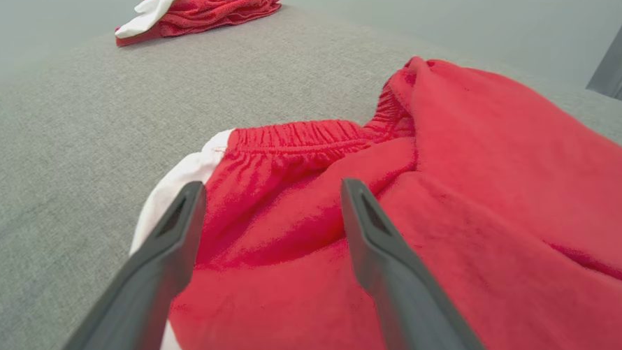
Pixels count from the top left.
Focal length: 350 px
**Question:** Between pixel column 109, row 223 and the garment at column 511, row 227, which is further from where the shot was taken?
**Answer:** Pixel column 109, row 223.

